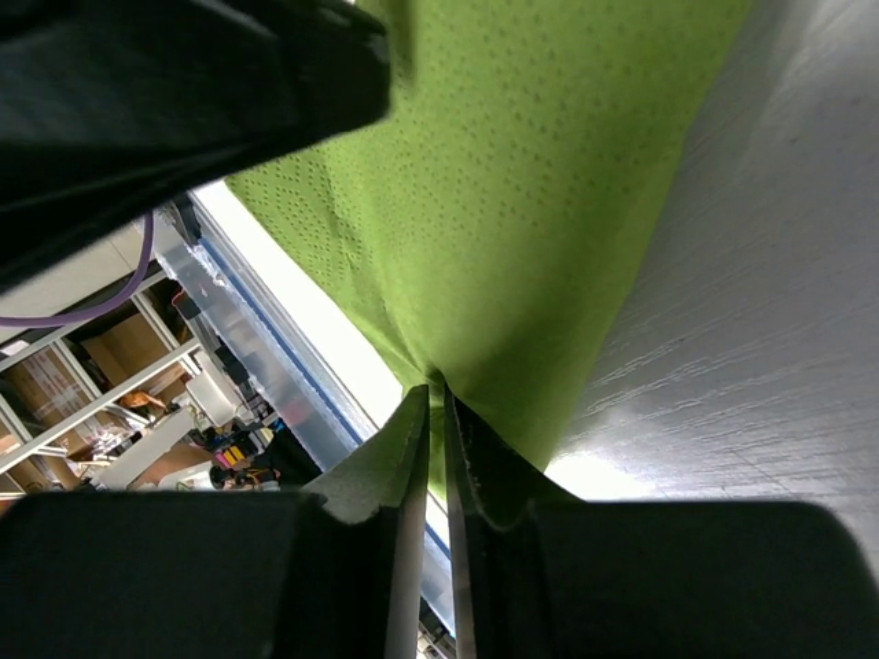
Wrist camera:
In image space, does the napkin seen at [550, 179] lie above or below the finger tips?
above

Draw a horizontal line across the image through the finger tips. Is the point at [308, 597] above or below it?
below

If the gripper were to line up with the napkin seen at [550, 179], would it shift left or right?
right

